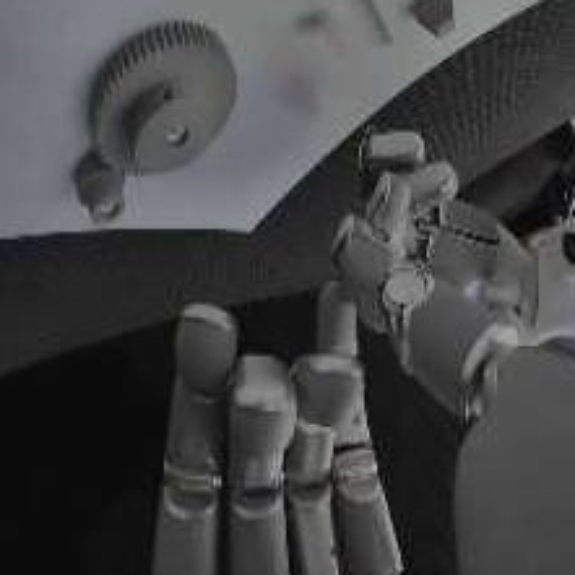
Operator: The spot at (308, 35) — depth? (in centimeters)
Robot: About 15.8 cm.
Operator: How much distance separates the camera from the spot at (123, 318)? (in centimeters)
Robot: About 30.5 cm.
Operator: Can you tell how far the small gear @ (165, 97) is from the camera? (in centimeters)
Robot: About 13.2 cm.
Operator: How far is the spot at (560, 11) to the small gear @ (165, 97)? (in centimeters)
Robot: About 27.5 cm.
